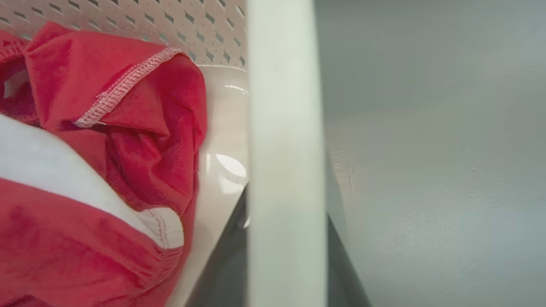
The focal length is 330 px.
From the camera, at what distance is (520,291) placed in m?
0.170

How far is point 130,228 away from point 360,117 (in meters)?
0.151

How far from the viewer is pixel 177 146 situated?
0.646 feet

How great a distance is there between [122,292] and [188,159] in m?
0.080

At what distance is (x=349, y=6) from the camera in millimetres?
235

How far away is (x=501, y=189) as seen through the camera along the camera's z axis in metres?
0.185

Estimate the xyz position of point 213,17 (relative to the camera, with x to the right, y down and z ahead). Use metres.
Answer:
(-0.033, -0.075, 0.191)

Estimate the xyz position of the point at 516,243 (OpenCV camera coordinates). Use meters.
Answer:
(0.141, 0.051, 0.176)

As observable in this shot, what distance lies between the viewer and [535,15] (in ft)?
0.664

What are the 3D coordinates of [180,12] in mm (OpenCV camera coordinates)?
(-52, -79, 193)

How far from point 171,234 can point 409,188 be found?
5.56 inches

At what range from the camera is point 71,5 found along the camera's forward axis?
7.87 inches

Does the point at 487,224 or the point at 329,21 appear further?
the point at 329,21

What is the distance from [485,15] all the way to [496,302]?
0.179m

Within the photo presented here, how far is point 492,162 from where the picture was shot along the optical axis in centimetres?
19.0

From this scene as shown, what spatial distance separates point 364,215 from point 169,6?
0.549 ft

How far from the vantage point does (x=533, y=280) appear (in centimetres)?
16.9

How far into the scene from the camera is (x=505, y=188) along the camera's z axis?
0.184 meters
